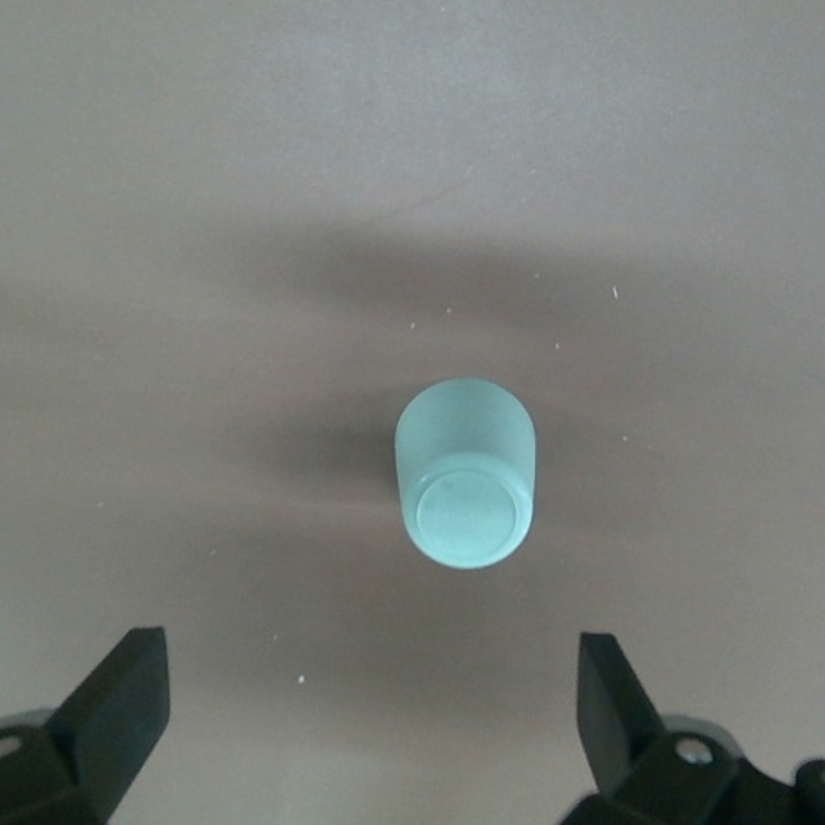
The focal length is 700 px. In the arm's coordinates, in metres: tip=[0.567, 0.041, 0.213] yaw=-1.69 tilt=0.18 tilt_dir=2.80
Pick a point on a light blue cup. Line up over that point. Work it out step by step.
Light blue cup: at (463, 442)
Going straight down, the gripper lands at: (416, 392)
Offset right in the picture: about 0.023 m
Offset up in the picture: about -0.004 m
Picture right, in the arm's axes = (cos(yaw), sin(yaw)) = (cos(-1.69), sin(-1.69)) = (-0.119, -0.993)
Picture up, in the arm's axes = (-sin(yaw), cos(yaw)) = (0.993, -0.119)
Move = offset right * picture right + offset up * picture up = 0.023 * (-0.119, -0.993) + (-0.004) * (0.993, -0.119) = (-0.007, -0.022) m
Goal = tip + move = (0.567, 0.041) + (-0.007, -0.022) = (0.560, 0.019) m
Distance to move = sqrt((-0.007)^2 + (-0.022)^2) = 0.023 m
Lined up before the move (within 0.02 m)? 0.023 >= 0.02, so no
